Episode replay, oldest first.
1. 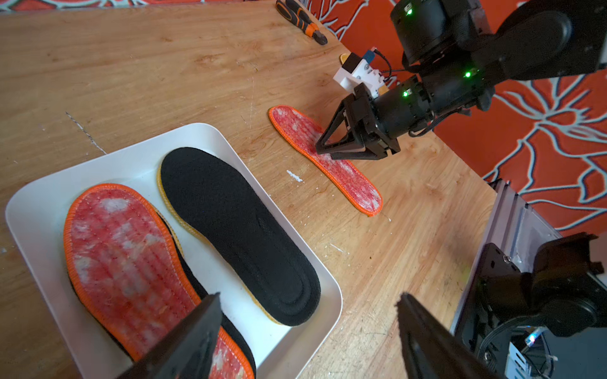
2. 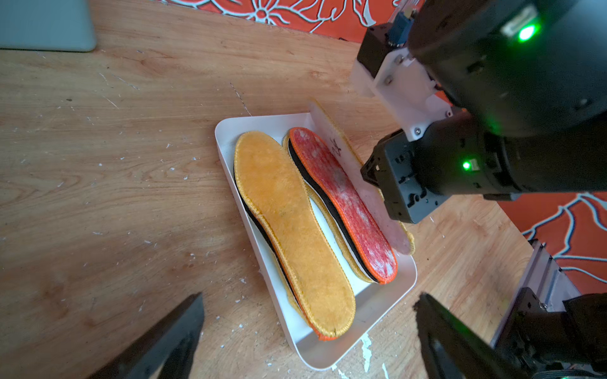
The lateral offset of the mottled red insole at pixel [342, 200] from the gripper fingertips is 0.05 meters to the right.
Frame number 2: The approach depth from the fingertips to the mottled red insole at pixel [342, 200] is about 0.19 meters.
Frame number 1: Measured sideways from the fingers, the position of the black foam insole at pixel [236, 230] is 0.08 meters to the left.
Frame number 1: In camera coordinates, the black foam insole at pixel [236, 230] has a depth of 0.24 meters.
